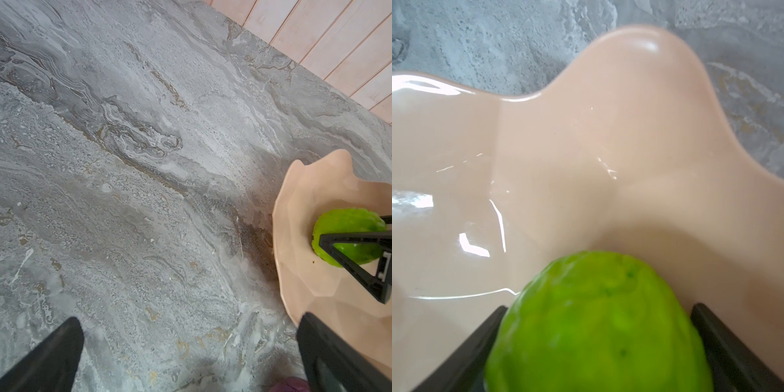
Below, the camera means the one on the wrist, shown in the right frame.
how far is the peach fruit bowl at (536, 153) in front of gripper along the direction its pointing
About 0.034 m.
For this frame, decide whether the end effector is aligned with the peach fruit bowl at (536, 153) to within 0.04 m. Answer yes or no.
No.
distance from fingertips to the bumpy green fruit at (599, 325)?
Roughly 0.035 m.
